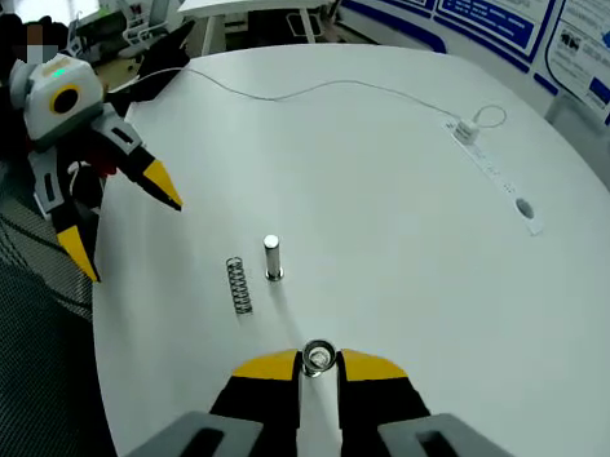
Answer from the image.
Who's farther from the camera here, point 530,242 or the spring seen at 239,287?
Point 530,242
Distance from the spring seen at 239,287 to point 468,158? A rough figure will do.
0.40 meters
Say the depth of point 459,393. A rough figure will do.
0.19 meters
